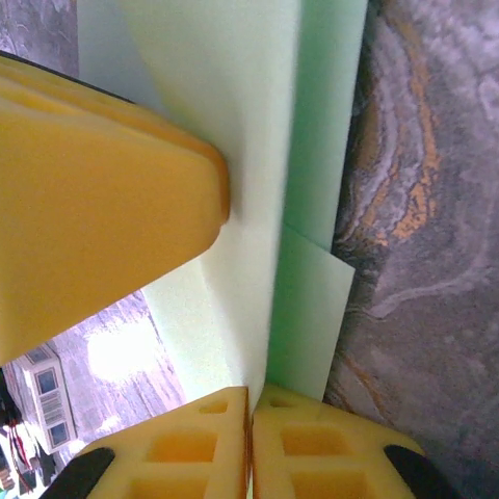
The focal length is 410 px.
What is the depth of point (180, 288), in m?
0.109
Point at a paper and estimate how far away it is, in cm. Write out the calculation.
Pixel: (312, 286)
Endpoints: (273, 306), (340, 323)
Size in pixels = √((340 − 273)² + (323 − 306)²) = 69 px
Actual size ≈ 1.3 cm
Depth = focal length × actual size / size in pixels = 410 × 1.3 / 69 = 7.7 cm
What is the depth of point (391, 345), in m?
0.066
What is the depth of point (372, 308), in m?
0.067
